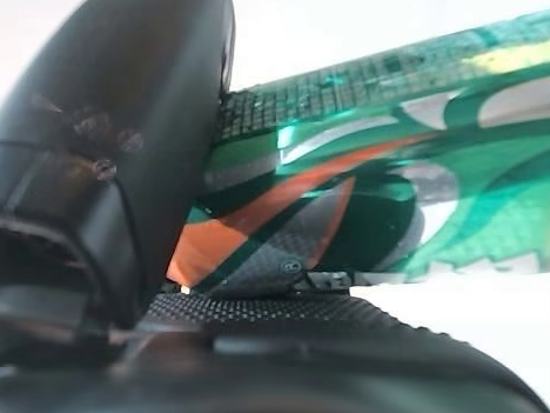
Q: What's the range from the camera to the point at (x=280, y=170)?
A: About 3.0 inches.
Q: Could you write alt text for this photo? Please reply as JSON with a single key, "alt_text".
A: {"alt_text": "Close-up of black gripper parts next to a glossy green item decorated with orange and silver curves, against a pale background."}
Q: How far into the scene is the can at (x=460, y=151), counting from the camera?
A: About 3.0 inches.
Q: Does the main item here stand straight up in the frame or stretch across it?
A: It stretches across the frame at a slight slant.
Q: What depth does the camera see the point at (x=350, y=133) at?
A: About 2.9 inches.
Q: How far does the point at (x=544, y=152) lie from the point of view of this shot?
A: About 3.1 inches.
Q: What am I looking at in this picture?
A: It's a close-up of a shiny green item with orange and silver-grey swirls, seen right up against the black, textured parts of a gripper.
